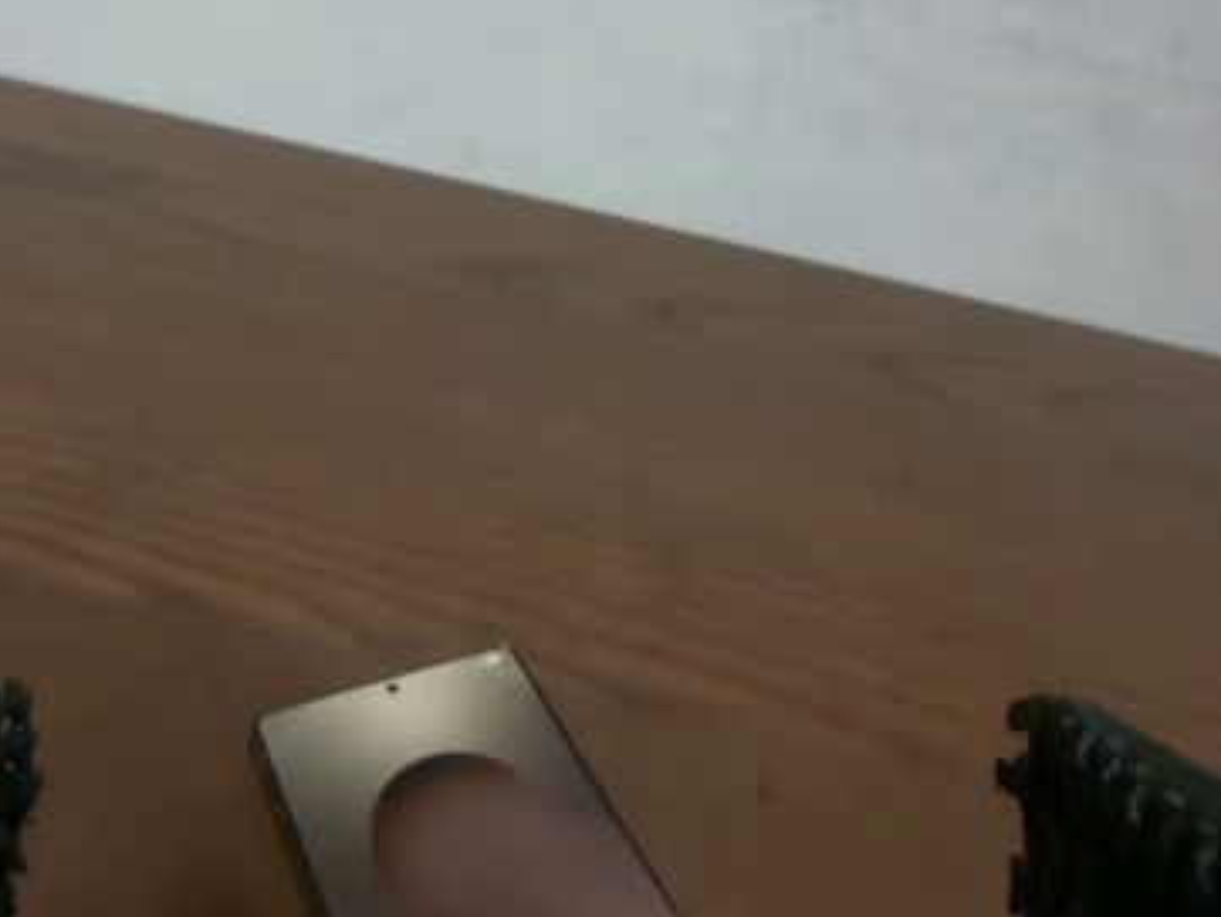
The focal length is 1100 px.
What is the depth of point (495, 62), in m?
0.587
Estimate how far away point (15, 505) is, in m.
0.336
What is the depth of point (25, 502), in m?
0.339
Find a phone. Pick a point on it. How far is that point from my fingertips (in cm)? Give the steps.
Where the fingertips would meet: pixel (539, 756), depth ≈ 9.5 cm
Phone: pixel (478, 874), depth ≈ 25.9 cm
Forward = object depth - fingertip depth = 25.9 - 9.5 = 16.4 cm
Right of the fingertips ≈ -1.6 cm
Down from the fingertips ≈ 8.6 cm
Distance = √(forward² + right² + down²) = √(16.4² + (-1.6)² + 8.6²) = 18.6 cm
